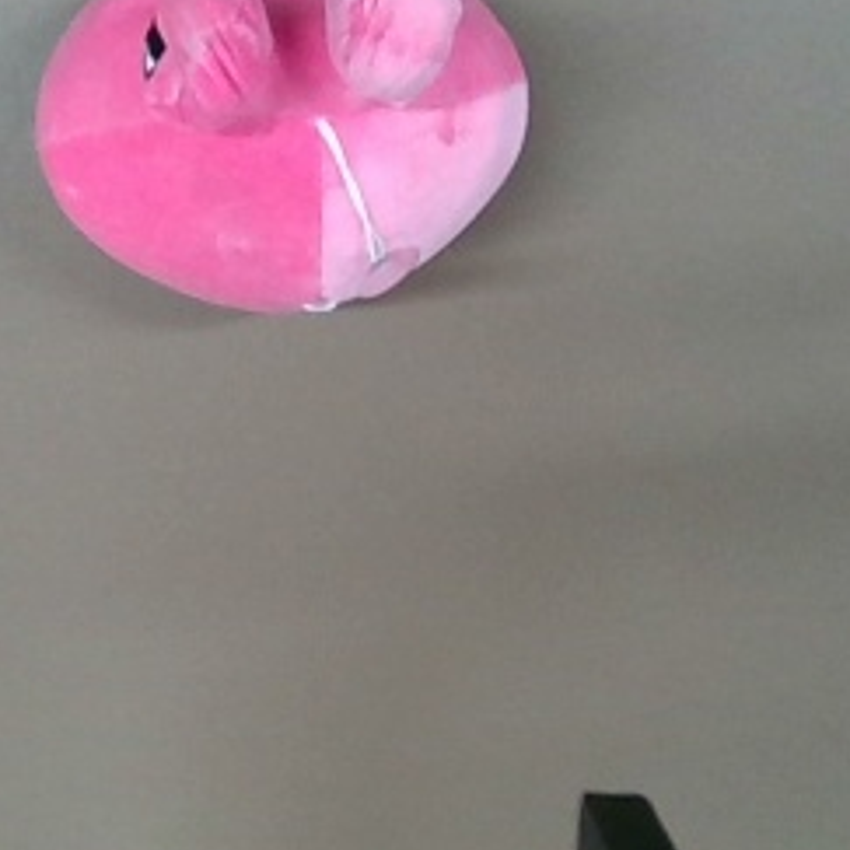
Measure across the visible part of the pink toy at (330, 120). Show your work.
Actual size ≈ 18.6 cm
Edges: (36, 120), (526, 120)
Apparent size = 526 - 36 = 490 px
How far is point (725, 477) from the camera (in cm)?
63.1
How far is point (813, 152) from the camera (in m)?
0.60
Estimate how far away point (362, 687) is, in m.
0.65
